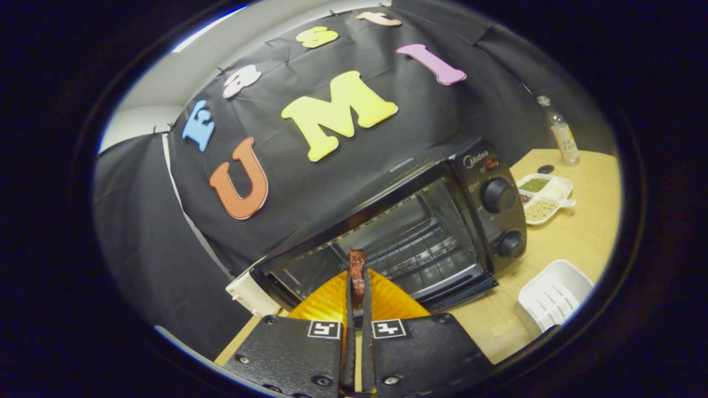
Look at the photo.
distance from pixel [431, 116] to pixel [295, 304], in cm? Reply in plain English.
distance from pixel [431, 116] to pixel [295, 304] is roughly 63.7 centimetres
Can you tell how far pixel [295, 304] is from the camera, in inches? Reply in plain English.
Relative to the camera, pixel [295, 304] sits at a depth of 7.8 inches.
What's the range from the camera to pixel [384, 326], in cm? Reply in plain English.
Measured from the camera, pixel [384, 326] is 6.5 centimetres away.
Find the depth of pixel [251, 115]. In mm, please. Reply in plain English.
Along the camera's viewing axis, pixel [251, 115] is 551 millimetres out.
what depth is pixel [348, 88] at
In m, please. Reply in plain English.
The distance from the camera to pixel [348, 88] is 0.502 metres.
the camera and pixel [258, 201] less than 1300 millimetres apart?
yep
